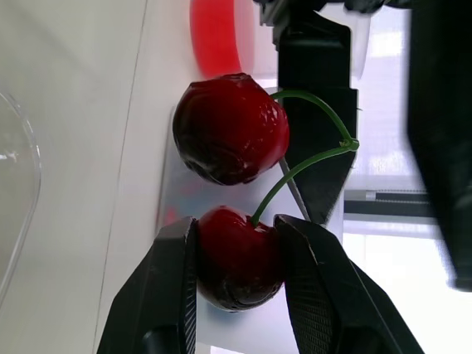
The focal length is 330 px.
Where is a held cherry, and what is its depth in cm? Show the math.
Location: (240, 260)
Edges: (240, 215), (240, 309)
Size in the image = 309 - 215 = 94 px
Actual size ≈ 2.7 cm
Distance from the camera = focal length · actual size / size in the image = 330 · 2.7 / 94 = 9.5 cm
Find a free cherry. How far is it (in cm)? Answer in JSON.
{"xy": [229, 128], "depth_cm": 8.8}
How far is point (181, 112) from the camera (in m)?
0.093
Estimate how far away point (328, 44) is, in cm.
12.8
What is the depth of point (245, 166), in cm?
9.2
